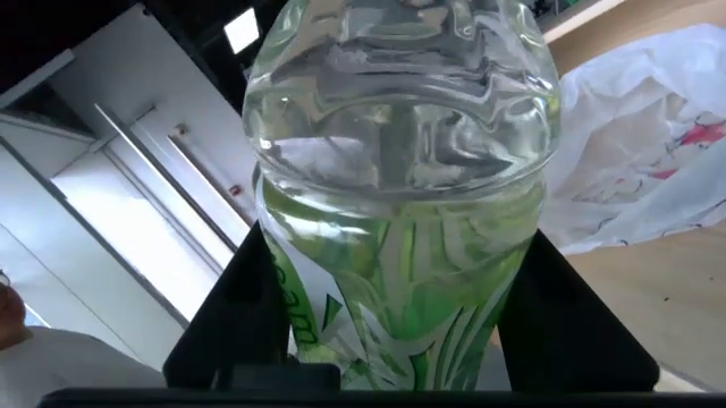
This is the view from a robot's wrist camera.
1. Need depth of pixel (678, 258) from the camera. I need it in cm.
32.5
2. Camera distance of pixel (62, 245) in cm?
229.4
3. How far is pixel (618, 283) from me, looking through this camera in cm?
35.0
4. Depth to pixel (608, 87), please. I need it in cm.
53.2
